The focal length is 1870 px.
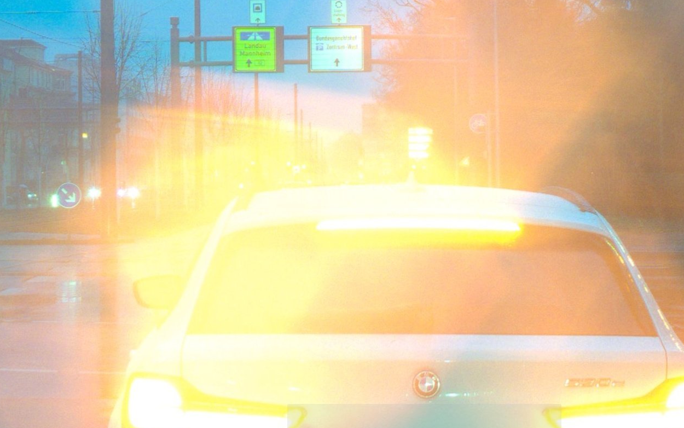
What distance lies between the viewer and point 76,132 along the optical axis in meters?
44.8

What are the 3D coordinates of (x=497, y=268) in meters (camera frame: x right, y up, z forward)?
(0.41, -0.14, 4.91)

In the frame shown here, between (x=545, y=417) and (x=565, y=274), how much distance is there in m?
0.38

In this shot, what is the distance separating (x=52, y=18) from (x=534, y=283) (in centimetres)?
4054

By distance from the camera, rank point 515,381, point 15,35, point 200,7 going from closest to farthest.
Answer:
point 515,381 → point 15,35 → point 200,7

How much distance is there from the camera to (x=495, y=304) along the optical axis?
4925 mm

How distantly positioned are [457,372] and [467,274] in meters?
0.26

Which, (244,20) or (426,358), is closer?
(426,358)

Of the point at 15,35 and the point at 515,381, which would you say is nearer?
the point at 515,381

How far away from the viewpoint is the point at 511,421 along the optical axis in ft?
16.0

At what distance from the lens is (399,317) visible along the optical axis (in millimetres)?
4901

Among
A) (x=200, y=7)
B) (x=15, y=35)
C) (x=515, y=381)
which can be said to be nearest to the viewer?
(x=515, y=381)

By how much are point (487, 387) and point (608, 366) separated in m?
0.33

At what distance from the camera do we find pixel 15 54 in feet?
160

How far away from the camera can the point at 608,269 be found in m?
4.97

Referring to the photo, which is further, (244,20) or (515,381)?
(244,20)

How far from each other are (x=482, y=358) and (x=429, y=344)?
151 mm

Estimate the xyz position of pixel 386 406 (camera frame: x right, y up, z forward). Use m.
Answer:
(0.12, -0.49, 4.85)

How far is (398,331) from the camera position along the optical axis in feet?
16.0

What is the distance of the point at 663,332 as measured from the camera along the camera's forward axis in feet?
16.2

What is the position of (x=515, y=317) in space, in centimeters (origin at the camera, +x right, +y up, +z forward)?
(45, -27, 487)

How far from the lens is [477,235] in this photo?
516 cm

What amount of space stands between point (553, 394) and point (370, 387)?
48 centimetres
